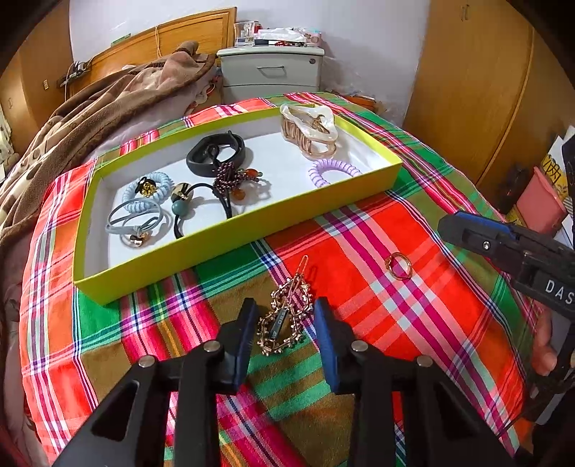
Can you tell how far the yellow-green tray seen at 230,244 is from the camera?
[a] 14.1 cm
[b] 6.8 cm
Answer:
[a] 14.1 cm
Is the gold filigree hair clip seen at 285,316 more than 5 cm from where the picture was taken?
[a] No
[b] Yes
Answer:
[b] Yes
Say the depth of the plaid cloth seen at 359,298.
[a] 7.7 cm
[b] 13.2 cm
Answer:
[b] 13.2 cm
From the camera's point of view, is the spot at 243,95 or the spot at 262,321 farther away?
[a] the spot at 262,321
[b] the spot at 243,95
Answer:
[b] the spot at 243,95
